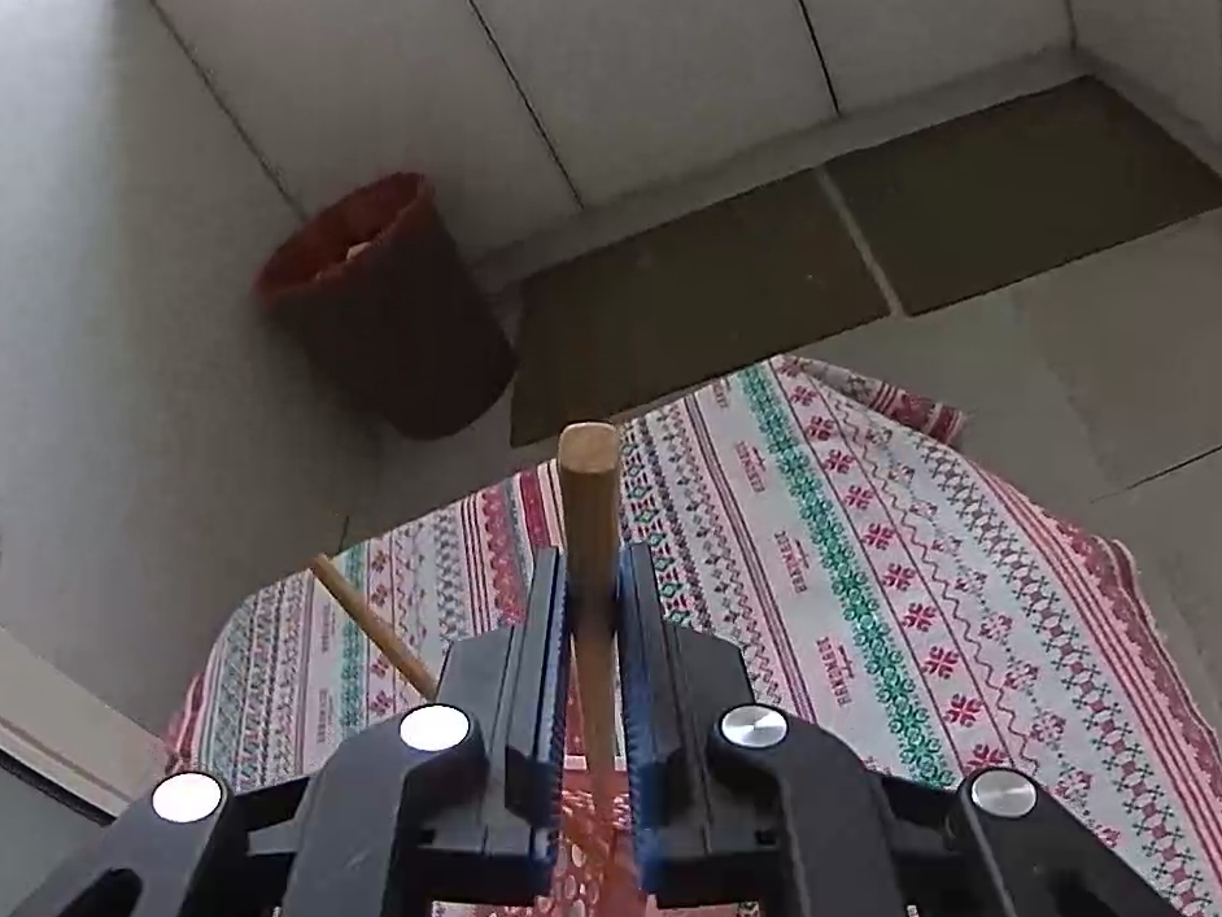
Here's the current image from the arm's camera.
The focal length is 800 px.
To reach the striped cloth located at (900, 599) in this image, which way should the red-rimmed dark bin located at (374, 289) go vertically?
down

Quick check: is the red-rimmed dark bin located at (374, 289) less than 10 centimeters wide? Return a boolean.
false

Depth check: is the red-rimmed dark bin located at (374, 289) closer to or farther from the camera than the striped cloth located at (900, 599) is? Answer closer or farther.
farther

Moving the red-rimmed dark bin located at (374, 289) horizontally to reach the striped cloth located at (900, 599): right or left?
right

